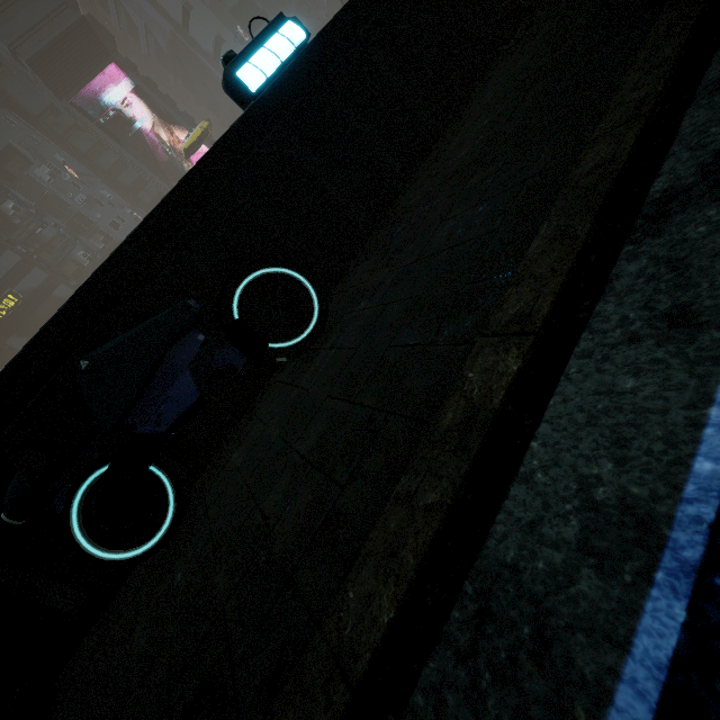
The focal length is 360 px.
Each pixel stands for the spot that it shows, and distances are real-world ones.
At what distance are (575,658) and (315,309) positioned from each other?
3.18 meters

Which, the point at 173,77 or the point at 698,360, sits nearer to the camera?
the point at 698,360

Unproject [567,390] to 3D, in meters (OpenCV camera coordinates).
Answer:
(0.64, 0.10, 1.12)

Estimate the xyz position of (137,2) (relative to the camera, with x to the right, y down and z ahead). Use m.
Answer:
(-38.75, -62.29, 62.78)

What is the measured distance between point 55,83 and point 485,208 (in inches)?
2542

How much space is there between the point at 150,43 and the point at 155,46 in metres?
1.29

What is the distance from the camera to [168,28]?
2520 inches

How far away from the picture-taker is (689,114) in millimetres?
1472

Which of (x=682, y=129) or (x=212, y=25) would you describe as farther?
(x=212, y=25)

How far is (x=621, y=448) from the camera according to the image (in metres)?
0.87

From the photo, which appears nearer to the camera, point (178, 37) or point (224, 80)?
point (224, 80)

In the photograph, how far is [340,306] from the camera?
3746mm

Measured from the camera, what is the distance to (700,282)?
38.3 inches

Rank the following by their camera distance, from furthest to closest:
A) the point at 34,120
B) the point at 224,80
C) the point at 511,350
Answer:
the point at 34,120 > the point at 224,80 > the point at 511,350

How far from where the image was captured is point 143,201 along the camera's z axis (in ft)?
168

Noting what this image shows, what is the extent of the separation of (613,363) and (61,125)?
68.1m

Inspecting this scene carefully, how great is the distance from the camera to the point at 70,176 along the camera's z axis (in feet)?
152

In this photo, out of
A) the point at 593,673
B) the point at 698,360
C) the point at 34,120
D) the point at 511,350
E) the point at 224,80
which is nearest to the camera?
the point at 593,673

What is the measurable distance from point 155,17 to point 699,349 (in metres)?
94.3

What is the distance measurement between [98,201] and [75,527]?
196ft

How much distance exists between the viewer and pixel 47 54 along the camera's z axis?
42.0 metres

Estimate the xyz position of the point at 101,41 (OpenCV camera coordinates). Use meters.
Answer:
(-32.52, -40.17, 45.34)

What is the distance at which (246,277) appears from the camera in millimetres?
3508
